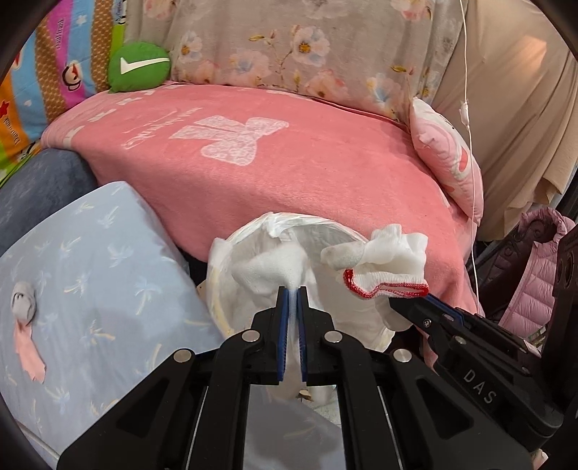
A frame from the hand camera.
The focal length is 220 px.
Compare the depth of the pink blanket at column 289, row 159 and the pink pillow at column 447, row 163. Which is farther?
[A] the pink blanket
[B] the pink pillow
Answer: B
What is the depth separation between the white-lined trash bin at column 232, row 249 and pixel column 225, row 181, the farther of the two?
[A] 0.070m
[B] 0.145m
[C] 0.034m
[D] 0.303m
Answer: A
Quick one: the glove at column 387, row 265 nearer the lens than pixel column 314, row 417?
[A] Yes
[B] No
Answer: A
Which is further into the scene, the white cloth at column 270, row 270 or pixel column 286, row 191?
[A] pixel column 286, row 191
[B] the white cloth at column 270, row 270
Answer: A
Could you figure out which of pixel column 475, row 260 and pixel column 396, row 227 is farther away?
[A] pixel column 396, row 227
[B] pixel column 475, row 260
Answer: B
